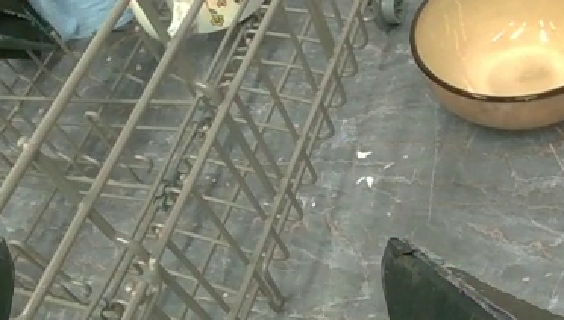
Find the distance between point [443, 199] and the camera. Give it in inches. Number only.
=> 17.5
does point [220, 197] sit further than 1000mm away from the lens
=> no
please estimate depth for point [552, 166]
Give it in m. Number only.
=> 0.434
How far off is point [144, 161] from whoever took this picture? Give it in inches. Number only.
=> 22.0
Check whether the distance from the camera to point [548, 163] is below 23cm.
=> no
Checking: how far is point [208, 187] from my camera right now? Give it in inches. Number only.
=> 20.3
